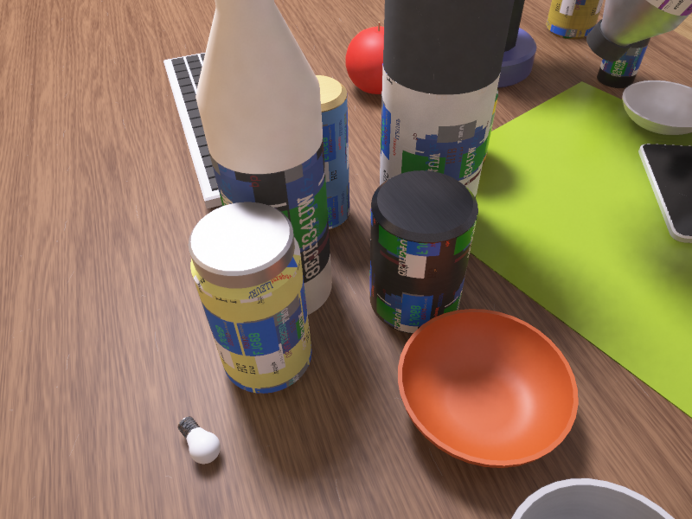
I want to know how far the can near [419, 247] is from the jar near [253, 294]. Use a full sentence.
From the can near [419, 247] to the jar near [253, 294] it is 4.5 inches.
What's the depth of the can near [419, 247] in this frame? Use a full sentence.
The can near [419, 247] lies at roughly 14.4 inches from the camera.
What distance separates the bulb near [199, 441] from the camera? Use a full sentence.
The distance from the camera to the bulb near [199, 441] is 14.3 inches.
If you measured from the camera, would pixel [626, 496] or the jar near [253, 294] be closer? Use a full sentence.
When pixel [626, 496] and the jar near [253, 294] are compared by distance to the camera, the closer is pixel [626, 496].
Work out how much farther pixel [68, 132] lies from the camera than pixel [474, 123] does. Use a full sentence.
Pixel [68, 132] is more remote from the camera than pixel [474, 123] by 9.1 inches.
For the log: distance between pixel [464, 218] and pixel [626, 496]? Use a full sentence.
Measured point to point, pixel [464, 218] and pixel [626, 496] are 7.3 inches apart.
